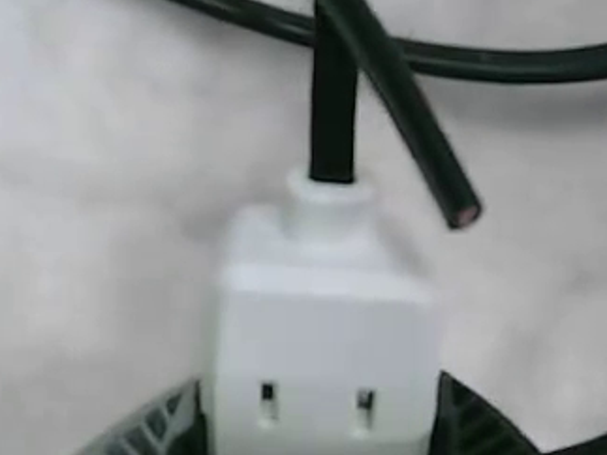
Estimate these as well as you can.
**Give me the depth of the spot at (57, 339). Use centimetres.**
The depth is 14.1 cm.

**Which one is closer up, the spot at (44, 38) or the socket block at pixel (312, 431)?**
It looks like the socket block at pixel (312, 431) is nearer.

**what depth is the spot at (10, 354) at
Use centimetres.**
14.2 cm or so.

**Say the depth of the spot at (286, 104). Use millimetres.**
Looks like 129 mm.

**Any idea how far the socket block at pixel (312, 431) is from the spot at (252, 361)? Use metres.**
roughly 0.012 m

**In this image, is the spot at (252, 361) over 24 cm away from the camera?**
no

